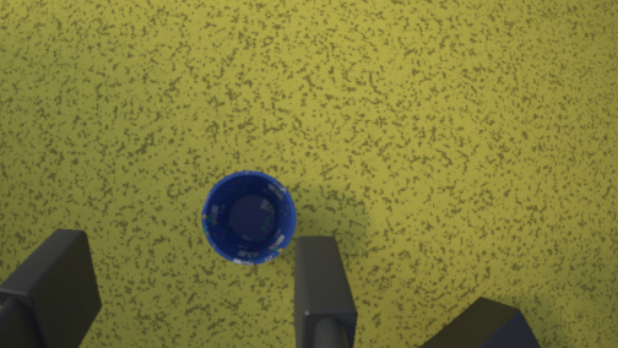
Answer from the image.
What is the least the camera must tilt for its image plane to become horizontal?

8°.

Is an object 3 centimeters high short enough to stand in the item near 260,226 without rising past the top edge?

Yes.

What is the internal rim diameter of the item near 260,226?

6 centimeters.

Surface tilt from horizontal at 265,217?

0°.

